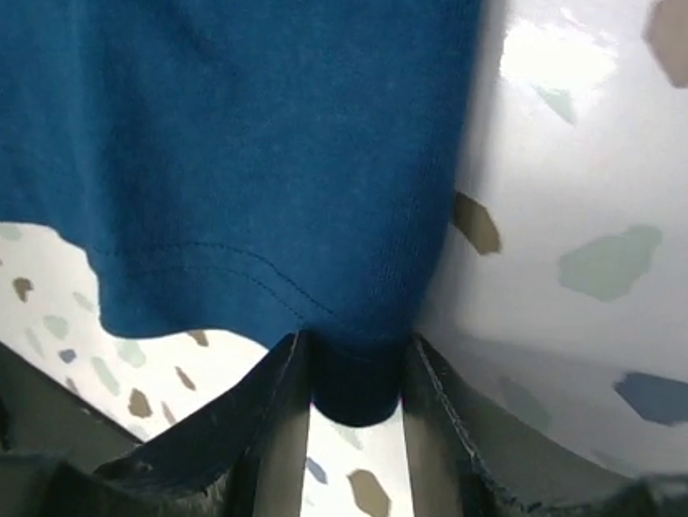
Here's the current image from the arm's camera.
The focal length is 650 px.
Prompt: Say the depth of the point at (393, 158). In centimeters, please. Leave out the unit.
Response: 12.5

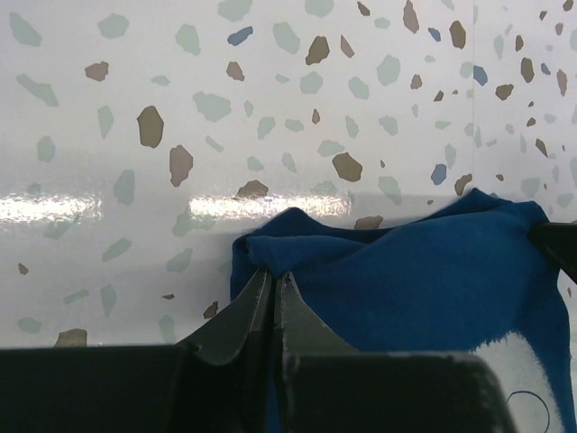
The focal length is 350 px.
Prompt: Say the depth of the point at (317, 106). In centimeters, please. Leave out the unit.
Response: 20.6

